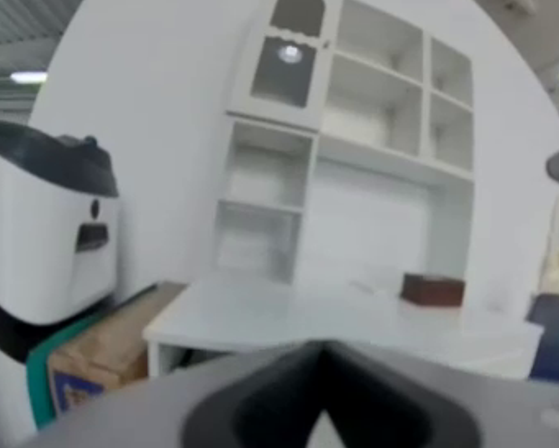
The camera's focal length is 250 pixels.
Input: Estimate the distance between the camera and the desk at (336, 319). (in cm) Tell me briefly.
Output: The desk at (336, 319) sits about 52.2 cm away.
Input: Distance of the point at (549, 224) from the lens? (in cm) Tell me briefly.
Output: It's roughly 116.8 cm from the lens.
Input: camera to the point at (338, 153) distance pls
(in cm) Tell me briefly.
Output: It's 88.1 cm away.
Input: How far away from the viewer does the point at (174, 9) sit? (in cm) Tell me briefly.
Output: Estimated at 89.5 cm.
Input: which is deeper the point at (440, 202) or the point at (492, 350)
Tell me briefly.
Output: The point at (440, 202) is further.
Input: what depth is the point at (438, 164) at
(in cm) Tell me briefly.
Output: About 78.0 cm.
